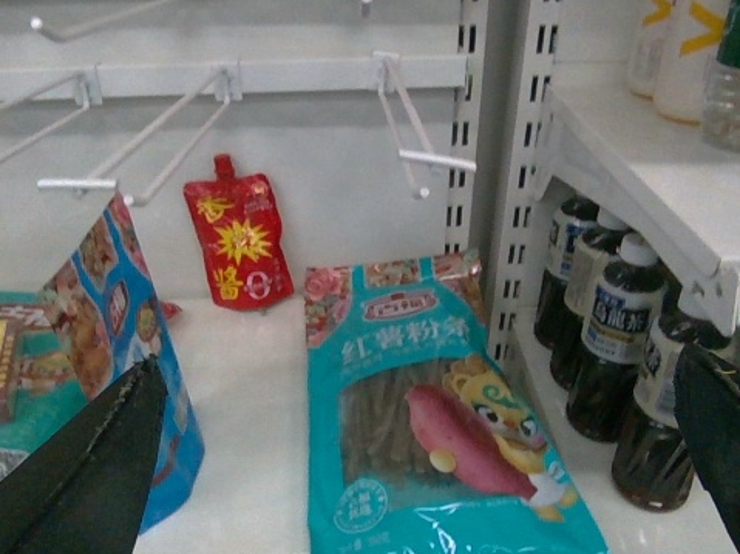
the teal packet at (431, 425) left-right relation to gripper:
right
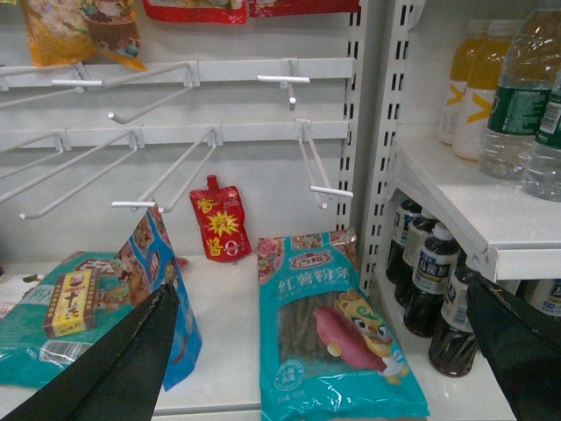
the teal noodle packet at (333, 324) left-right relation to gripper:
right
